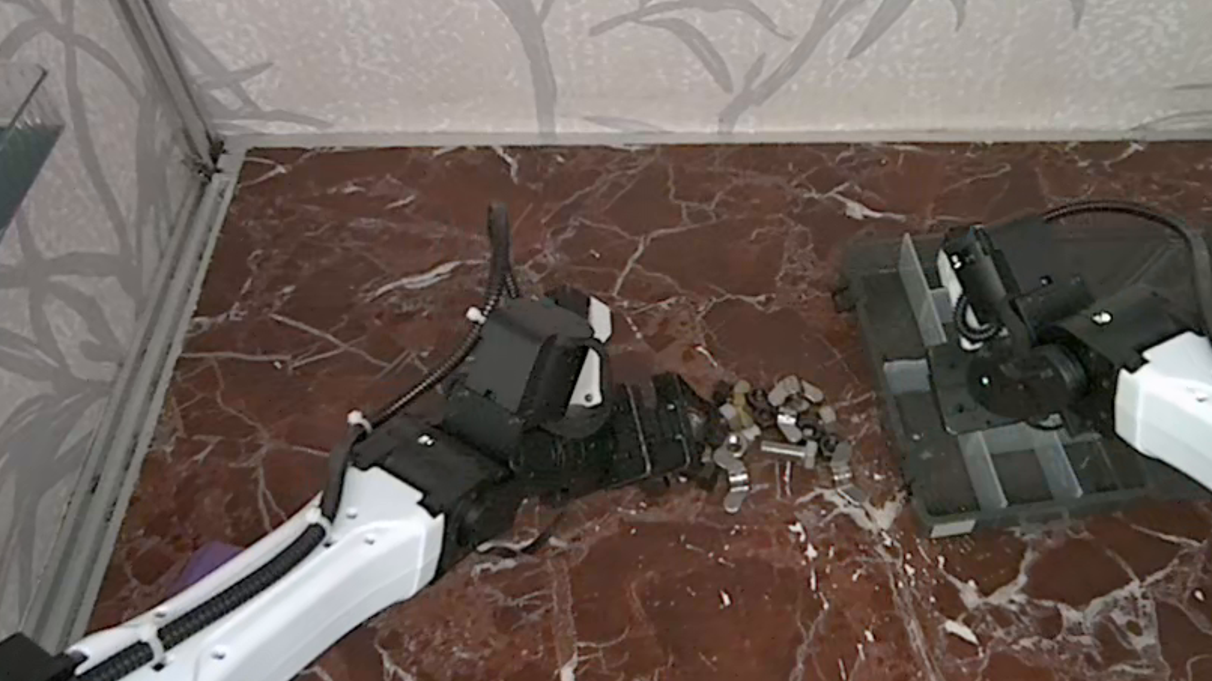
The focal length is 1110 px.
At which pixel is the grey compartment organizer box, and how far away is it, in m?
(967, 462), 0.984 m
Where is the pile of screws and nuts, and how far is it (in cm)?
(787, 424), 100.1 cm
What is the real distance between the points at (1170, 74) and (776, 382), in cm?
58.5
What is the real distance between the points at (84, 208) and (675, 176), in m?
0.586
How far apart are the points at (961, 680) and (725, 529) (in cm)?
22.2
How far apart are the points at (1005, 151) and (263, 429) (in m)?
0.828
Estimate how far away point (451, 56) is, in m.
1.200
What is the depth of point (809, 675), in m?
0.873
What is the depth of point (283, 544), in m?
0.527
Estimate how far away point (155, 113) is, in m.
1.197
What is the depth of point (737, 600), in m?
0.908
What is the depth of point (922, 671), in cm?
87.4
